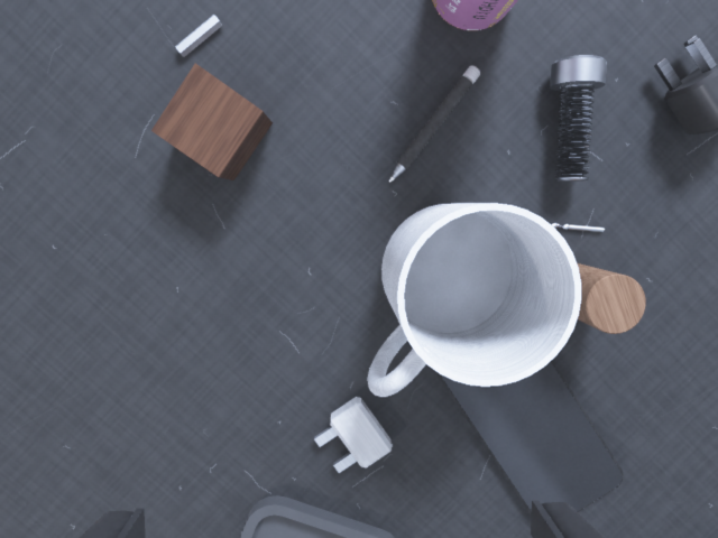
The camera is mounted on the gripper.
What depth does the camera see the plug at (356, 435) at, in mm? 350 mm from the camera.
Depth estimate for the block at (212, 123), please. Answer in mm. Roughly 297 mm from the viewpoint.
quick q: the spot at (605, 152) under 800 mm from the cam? Yes
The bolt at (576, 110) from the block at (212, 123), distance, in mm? About 210 mm apart.
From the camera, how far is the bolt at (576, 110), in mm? 323 mm.
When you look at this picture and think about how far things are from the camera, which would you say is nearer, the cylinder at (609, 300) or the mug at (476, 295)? That's the cylinder.
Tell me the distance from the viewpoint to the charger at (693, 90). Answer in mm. About 312 mm.
